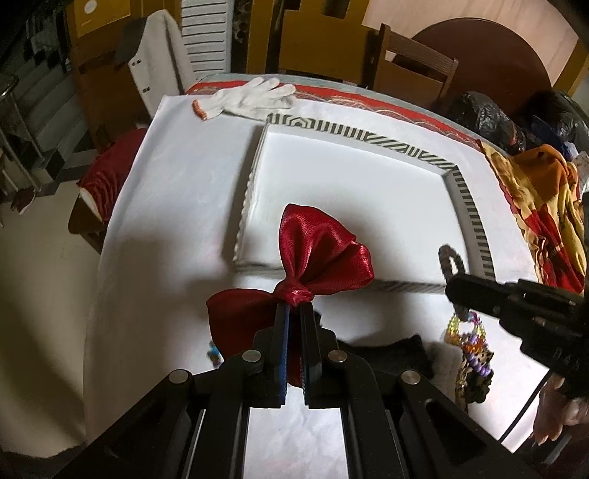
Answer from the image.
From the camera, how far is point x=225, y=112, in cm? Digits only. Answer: 34.5
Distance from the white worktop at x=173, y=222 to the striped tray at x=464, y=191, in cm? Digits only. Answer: 42.7
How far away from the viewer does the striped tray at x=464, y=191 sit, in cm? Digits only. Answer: 31.1
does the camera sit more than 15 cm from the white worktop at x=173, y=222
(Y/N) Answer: Y.
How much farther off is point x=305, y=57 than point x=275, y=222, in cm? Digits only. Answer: 45.7
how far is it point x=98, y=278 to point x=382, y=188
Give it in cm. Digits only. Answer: 38.0
